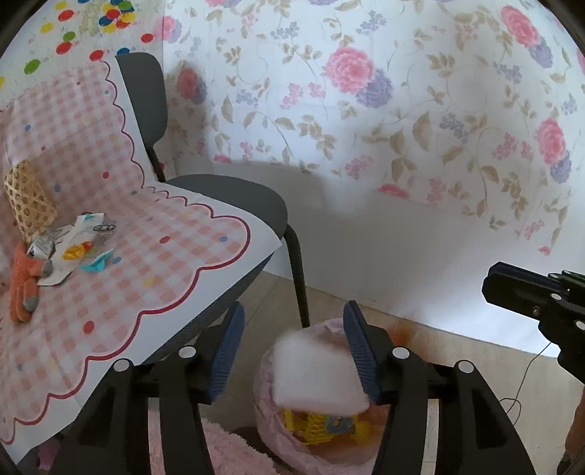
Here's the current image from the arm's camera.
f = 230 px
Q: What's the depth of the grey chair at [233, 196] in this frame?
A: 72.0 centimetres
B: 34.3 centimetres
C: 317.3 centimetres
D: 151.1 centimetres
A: B
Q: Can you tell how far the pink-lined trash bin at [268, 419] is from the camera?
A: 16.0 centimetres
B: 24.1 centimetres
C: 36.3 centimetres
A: B
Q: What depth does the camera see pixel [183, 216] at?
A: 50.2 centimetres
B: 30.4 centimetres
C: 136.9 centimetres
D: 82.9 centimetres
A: B
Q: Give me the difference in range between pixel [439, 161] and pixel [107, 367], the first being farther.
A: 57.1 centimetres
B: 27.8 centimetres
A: B
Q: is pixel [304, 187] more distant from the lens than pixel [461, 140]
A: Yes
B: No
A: A
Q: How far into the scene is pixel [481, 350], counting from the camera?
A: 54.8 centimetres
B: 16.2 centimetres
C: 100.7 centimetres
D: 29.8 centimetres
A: A
